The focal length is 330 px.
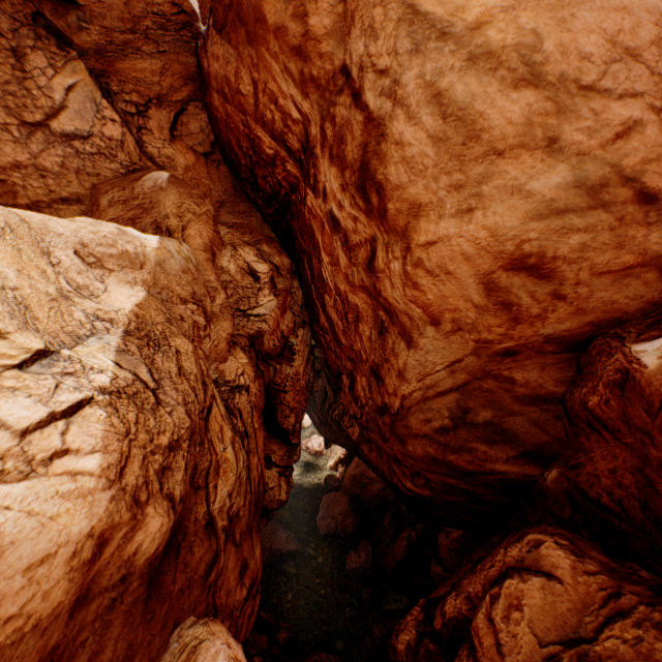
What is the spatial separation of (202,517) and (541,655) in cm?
703

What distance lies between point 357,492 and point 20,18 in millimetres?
32444

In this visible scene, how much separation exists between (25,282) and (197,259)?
5224 millimetres

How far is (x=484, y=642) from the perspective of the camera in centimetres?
694

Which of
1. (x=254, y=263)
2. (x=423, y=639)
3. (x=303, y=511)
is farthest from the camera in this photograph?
(x=303, y=511)

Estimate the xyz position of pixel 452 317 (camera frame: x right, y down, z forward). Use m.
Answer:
(3.44, -0.39, 9.36)

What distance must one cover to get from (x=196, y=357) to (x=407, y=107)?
7.87 m

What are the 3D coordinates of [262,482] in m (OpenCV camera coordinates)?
(-2.10, 4.64, 10.12)

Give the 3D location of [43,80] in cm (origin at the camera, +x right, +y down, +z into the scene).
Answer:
(-955, -834, 1101)

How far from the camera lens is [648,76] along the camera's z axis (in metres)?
7.08

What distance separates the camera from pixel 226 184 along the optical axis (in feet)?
56.3

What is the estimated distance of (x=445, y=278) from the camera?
877cm

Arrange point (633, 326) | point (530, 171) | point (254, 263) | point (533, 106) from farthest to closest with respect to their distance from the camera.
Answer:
point (254, 263) → point (633, 326) → point (530, 171) → point (533, 106)

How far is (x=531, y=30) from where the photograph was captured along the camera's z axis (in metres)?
6.59

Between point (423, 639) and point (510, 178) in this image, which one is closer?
point (510, 178)

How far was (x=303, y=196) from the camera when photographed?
12797mm

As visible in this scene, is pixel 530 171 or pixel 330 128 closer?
pixel 530 171

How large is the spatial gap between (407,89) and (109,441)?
30.3ft

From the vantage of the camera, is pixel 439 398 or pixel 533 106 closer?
pixel 533 106

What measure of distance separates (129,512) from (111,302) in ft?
14.7

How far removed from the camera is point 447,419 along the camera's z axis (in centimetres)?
1051

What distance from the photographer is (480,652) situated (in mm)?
7020

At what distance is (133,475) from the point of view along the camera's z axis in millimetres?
5262
